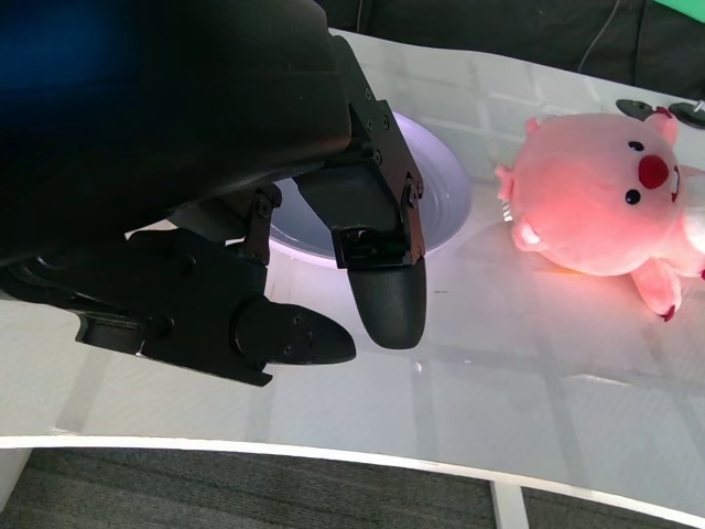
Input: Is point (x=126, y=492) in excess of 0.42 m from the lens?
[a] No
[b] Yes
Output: [b] Yes
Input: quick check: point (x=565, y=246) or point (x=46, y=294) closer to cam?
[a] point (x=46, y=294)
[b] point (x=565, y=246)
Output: [a] point (x=46, y=294)
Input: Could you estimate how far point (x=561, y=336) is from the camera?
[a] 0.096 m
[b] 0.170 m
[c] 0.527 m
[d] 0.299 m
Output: [d] 0.299 m
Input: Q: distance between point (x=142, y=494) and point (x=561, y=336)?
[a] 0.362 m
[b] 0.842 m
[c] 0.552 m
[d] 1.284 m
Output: [b] 0.842 m
